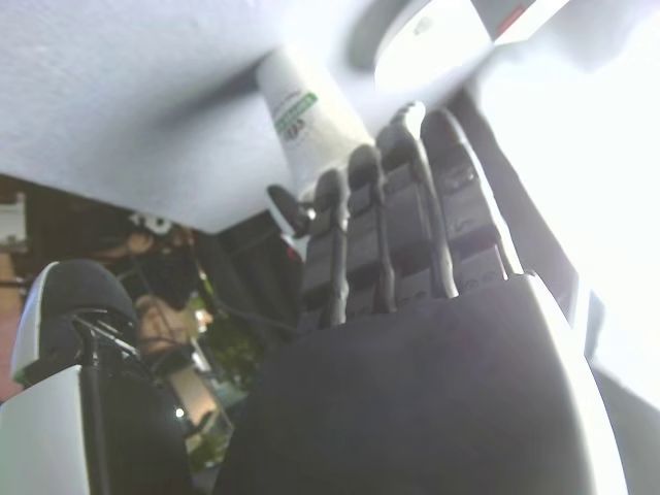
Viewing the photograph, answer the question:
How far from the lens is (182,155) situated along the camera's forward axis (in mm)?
402

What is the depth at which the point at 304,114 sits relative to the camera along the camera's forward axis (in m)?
0.276

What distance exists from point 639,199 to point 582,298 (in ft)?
0.719

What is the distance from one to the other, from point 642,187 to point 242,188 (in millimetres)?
668

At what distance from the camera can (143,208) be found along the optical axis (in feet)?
1.608

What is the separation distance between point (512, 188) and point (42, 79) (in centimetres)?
71.6

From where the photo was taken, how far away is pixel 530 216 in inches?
27.56

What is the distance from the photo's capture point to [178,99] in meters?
0.308

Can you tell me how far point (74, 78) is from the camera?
0.233 meters

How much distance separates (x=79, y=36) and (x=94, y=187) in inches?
8.57

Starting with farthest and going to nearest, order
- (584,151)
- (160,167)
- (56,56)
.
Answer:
(584,151), (160,167), (56,56)

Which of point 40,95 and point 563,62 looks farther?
point 563,62

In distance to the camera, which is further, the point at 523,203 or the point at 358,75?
the point at 523,203

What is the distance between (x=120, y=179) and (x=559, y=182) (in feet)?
2.285

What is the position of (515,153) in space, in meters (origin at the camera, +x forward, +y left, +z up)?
(0.657, -0.313, 0.213)

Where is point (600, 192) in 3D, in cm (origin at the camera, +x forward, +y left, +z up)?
(58.9, -43.2, 12.4)

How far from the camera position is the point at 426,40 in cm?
40.4

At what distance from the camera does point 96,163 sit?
34.0cm

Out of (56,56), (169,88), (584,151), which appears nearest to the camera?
(56,56)

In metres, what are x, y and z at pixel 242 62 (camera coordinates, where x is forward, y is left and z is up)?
(0.304, 0.099, 0.180)

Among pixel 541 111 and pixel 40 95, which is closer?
pixel 40 95

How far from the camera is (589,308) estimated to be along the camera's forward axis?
696 millimetres

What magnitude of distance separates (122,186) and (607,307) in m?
0.849
